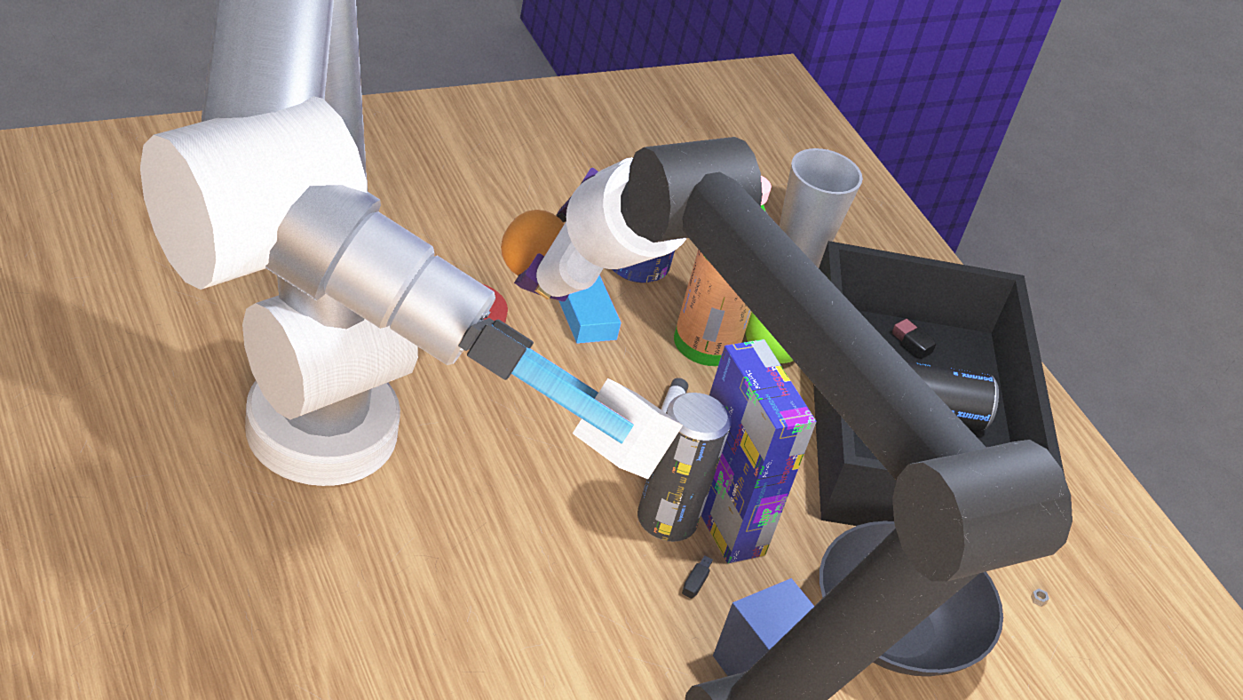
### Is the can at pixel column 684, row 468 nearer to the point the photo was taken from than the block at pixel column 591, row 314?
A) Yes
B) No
A

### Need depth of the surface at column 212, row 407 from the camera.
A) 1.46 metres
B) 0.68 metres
A

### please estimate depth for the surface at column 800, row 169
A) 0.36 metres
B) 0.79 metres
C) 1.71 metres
C

